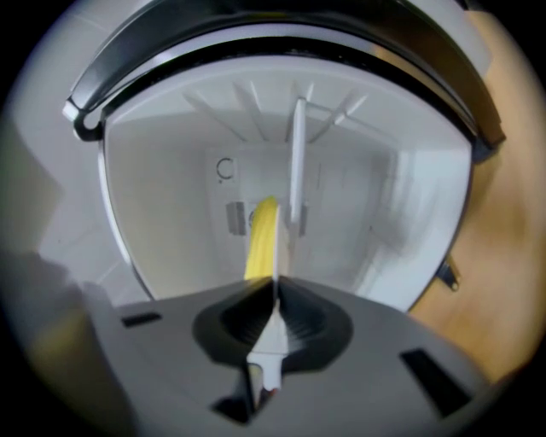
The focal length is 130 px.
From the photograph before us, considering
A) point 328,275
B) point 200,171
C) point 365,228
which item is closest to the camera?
point 200,171

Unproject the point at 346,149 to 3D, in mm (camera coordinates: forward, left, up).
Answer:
(218, -142, 130)

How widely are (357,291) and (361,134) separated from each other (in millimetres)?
348

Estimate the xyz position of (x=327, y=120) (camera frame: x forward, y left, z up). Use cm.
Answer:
(10.9, -5.4, 9.8)

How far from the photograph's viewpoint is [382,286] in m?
0.196

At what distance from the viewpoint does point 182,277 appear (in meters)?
0.185

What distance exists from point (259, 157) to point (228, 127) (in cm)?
11.5

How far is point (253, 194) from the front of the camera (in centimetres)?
27.3

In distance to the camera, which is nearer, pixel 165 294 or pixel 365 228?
pixel 165 294

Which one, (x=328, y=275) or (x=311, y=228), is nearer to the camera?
(x=311, y=228)

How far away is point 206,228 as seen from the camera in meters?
0.274

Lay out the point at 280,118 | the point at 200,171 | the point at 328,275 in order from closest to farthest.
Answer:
the point at 280,118 < the point at 200,171 < the point at 328,275

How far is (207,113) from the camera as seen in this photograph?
0.296ft

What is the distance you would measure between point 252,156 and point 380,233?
310mm

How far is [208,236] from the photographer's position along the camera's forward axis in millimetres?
281

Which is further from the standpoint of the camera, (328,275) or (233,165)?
(328,275)

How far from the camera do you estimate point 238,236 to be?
12.34 inches

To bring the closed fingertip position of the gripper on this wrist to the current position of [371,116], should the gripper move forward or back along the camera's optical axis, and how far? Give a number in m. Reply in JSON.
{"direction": "back", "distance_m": 0.027}

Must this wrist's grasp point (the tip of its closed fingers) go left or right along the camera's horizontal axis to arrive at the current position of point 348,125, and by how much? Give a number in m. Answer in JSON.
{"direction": "right", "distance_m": 0.086}

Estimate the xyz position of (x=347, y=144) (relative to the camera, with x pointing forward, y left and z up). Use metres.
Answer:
(0.187, -0.125, 0.122)

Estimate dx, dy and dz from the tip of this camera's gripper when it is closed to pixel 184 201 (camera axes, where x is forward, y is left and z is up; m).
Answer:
(0.091, 0.150, 0.078)

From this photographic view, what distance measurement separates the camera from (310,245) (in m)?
0.314

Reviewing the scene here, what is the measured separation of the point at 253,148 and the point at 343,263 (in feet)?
1.217

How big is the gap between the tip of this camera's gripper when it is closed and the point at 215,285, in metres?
0.264

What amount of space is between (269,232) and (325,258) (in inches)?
9.93

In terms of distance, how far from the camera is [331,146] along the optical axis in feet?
0.716

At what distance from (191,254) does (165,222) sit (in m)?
0.089
